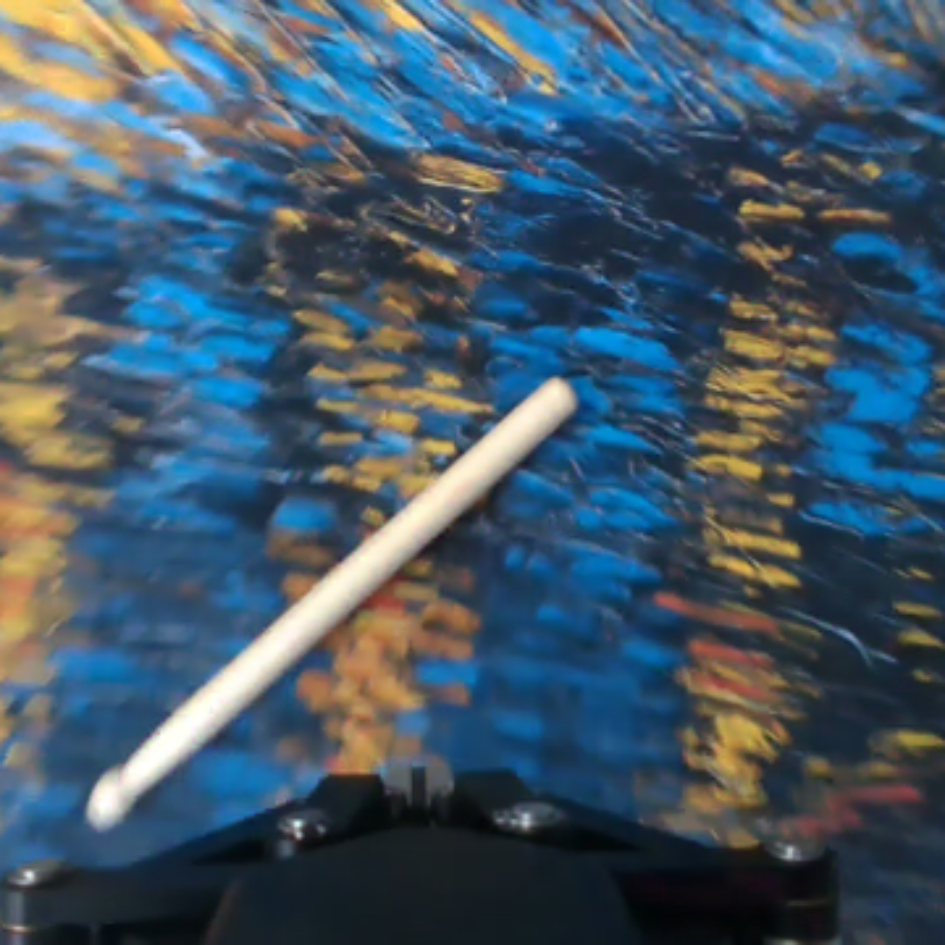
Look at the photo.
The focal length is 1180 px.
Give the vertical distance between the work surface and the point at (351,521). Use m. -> ~0.000 m
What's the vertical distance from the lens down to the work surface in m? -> ~0.432 m
